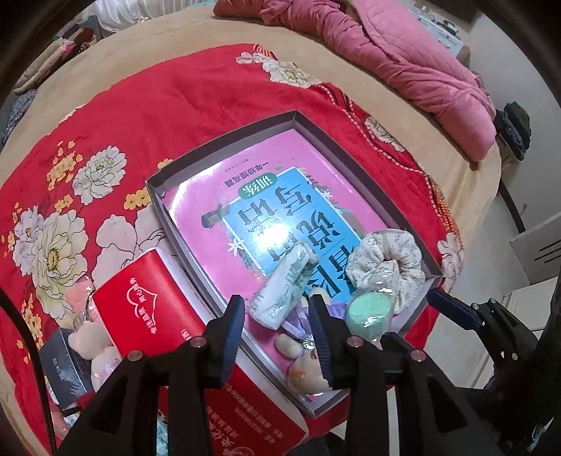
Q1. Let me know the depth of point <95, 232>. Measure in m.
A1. Looks like 0.201 metres.

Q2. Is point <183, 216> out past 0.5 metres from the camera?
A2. No

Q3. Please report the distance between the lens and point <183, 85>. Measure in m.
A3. Roughly 0.292 metres.

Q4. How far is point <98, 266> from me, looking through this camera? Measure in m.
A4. Around 0.188 metres.

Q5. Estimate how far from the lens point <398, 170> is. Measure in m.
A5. Looks like 0.290 metres.

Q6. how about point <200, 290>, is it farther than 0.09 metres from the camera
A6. Yes

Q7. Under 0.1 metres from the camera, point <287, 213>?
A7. No

